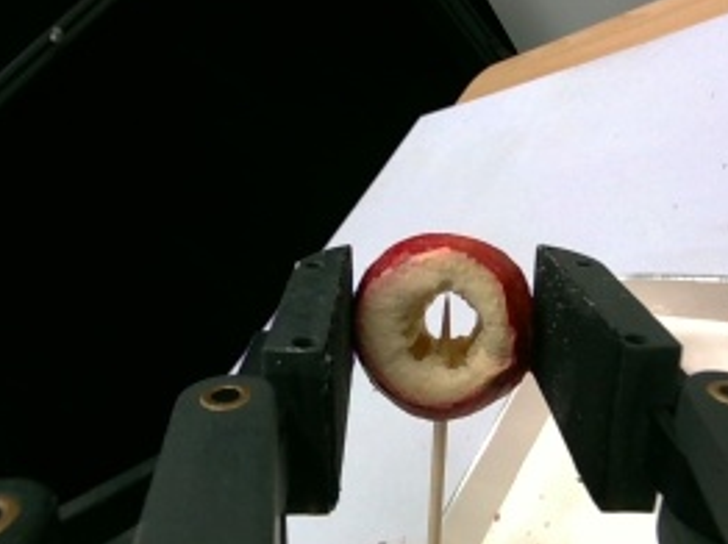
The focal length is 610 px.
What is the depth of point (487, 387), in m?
0.086
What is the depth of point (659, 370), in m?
0.067
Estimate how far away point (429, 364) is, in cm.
8.6
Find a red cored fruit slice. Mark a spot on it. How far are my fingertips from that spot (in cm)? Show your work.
Where the fingertips would meet: pixel (441, 292), depth ≈ 11.2 cm
Red cored fruit slice: pixel (440, 376), depth ≈ 8.5 cm
Ahead = object depth − fingertip depth = 8.5 − 11.2 = -2.7 cm
Right of the fingertips ≈ -0.2 cm
Down from the fingertips ≈ 1.0 cm
Distance = √(ahead² + right² + down²) = √((-2.7)² + (-0.2)² + 1.0²) = 2.9 cm
